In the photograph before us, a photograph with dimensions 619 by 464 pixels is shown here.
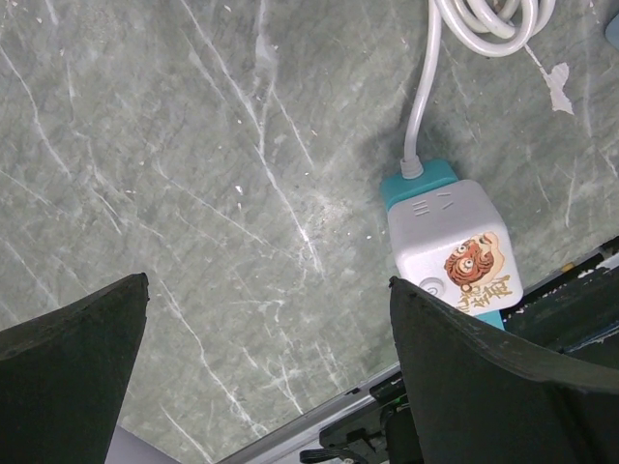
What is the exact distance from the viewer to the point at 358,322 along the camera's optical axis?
360mm

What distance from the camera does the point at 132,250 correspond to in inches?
13.00

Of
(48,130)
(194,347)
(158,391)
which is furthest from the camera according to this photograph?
(158,391)

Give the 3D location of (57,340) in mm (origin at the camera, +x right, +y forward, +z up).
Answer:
(-55, 87, -24)

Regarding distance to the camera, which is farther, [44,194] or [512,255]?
[44,194]

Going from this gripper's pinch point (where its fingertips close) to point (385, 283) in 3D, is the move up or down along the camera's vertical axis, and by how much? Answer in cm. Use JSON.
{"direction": "down", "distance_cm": 2.3}

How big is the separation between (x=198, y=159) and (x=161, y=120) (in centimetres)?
3.6

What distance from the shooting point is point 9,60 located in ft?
0.853

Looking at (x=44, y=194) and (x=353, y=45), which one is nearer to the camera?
(x=353, y=45)

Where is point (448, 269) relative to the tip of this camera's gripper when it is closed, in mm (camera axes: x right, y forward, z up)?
(87, 72, -1)

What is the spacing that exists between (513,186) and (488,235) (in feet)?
0.345

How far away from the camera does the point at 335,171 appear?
11.52 inches

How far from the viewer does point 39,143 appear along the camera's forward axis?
11.33 inches

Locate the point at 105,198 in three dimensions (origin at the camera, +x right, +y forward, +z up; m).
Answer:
(-0.155, 0.308, 0.025)

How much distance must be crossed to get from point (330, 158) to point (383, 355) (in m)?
0.192

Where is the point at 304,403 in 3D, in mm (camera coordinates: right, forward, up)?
(-6, 415, -171)

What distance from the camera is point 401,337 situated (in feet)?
0.442

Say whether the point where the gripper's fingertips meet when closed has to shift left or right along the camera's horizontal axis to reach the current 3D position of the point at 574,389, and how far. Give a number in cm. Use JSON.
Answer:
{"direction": "right", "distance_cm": 5.1}

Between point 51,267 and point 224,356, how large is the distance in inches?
6.73

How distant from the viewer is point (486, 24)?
0.228m

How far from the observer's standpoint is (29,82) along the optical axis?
26.7 centimetres

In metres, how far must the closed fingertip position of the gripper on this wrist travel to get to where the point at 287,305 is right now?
0.209

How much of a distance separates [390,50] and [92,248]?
269 millimetres

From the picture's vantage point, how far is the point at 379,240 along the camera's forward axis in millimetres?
319

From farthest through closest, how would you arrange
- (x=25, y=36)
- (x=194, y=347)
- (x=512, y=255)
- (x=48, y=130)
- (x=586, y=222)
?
(x=194, y=347)
(x=586, y=222)
(x=48, y=130)
(x=25, y=36)
(x=512, y=255)

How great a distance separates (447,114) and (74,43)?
0.241 m
